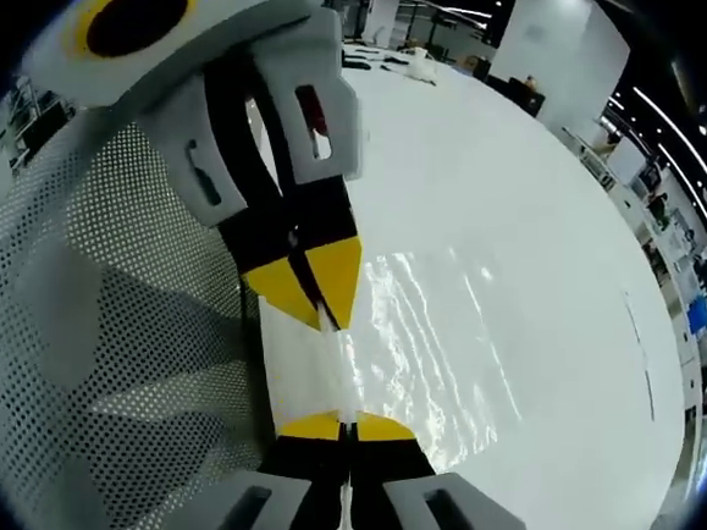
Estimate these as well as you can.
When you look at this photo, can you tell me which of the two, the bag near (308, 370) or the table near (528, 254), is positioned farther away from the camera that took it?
the table
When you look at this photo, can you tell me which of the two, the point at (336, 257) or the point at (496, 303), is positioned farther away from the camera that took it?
the point at (496, 303)
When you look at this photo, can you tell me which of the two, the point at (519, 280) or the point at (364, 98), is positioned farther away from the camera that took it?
the point at (364, 98)
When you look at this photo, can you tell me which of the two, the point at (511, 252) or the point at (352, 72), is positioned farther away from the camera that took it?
the point at (352, 72)
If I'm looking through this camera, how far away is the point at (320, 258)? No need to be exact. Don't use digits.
ten centimetres
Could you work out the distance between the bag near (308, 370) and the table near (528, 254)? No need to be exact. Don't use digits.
twenty-seven centimetres
